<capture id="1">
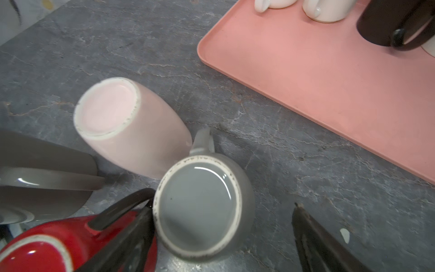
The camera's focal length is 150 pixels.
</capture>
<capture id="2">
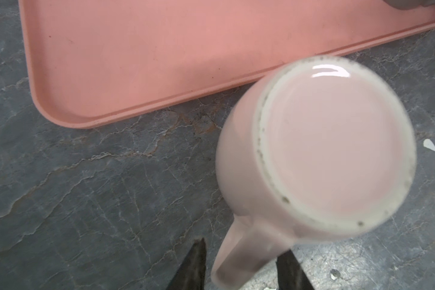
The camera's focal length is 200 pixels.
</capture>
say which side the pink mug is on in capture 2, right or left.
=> Right.
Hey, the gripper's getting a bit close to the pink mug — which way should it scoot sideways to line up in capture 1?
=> Left.
